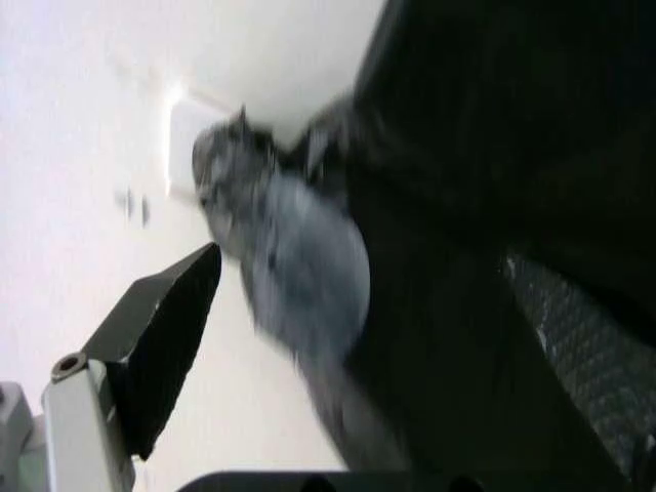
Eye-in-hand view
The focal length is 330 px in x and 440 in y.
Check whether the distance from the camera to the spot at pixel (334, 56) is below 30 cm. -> yep
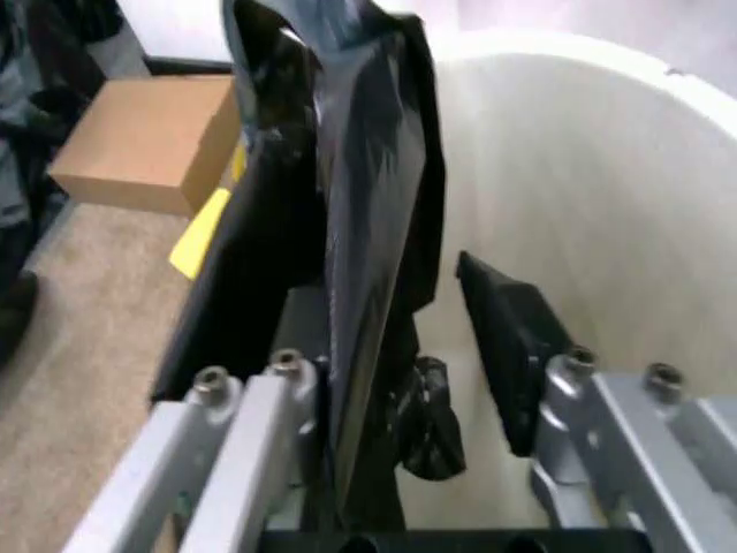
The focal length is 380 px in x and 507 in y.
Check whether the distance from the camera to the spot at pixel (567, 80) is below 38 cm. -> yep
